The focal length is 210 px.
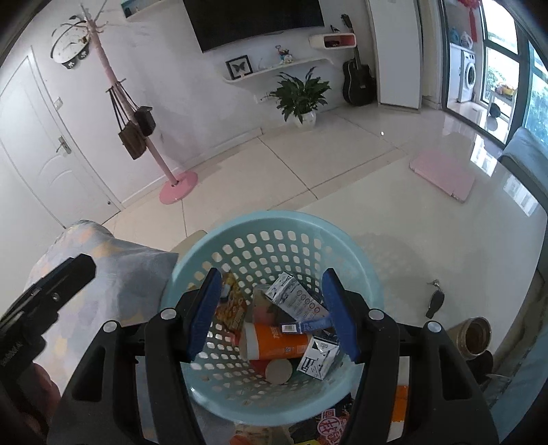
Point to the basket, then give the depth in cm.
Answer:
[240, 226], 29.3 cm

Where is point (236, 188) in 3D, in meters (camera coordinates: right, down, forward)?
(-0.256, -0.229, 1.404)

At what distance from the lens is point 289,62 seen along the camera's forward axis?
1.37 metres

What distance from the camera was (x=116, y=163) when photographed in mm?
1387

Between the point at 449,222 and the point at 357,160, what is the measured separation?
3.163 ft

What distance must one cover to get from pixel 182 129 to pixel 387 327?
1.82 meters

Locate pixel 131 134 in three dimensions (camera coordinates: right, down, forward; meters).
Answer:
(-0.932, -0.576, 1.059)

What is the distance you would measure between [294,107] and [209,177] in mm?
858

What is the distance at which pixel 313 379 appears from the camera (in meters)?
0.25

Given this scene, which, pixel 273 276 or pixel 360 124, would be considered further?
pixel 360 124

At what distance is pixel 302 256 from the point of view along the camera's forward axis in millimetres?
320

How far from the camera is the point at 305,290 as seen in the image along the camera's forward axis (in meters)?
0.34

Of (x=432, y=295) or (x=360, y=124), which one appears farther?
(x=360, y=124)

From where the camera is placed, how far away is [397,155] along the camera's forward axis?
126.2cm

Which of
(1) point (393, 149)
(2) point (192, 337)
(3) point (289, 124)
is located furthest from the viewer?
(3) point (289, 124)

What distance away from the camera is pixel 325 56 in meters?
1.45

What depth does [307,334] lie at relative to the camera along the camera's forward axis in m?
0.31

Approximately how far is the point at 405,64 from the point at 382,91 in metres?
0.42
